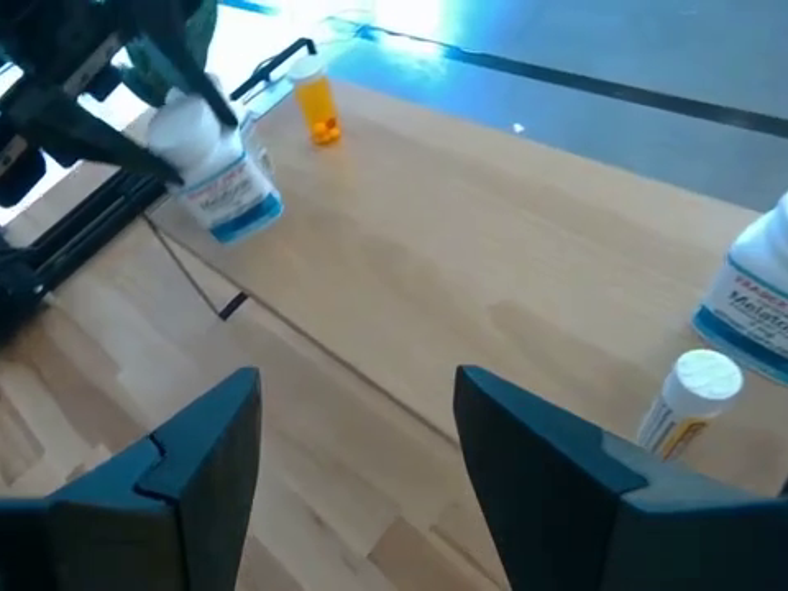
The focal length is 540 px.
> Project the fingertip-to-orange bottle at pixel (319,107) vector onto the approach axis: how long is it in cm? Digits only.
31.8
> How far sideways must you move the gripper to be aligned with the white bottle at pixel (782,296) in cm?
right 16.3
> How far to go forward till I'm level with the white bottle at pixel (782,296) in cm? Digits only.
9.0
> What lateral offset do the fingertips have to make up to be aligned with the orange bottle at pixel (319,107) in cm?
left 0.9
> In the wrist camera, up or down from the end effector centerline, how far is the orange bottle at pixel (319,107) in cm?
up 4.8
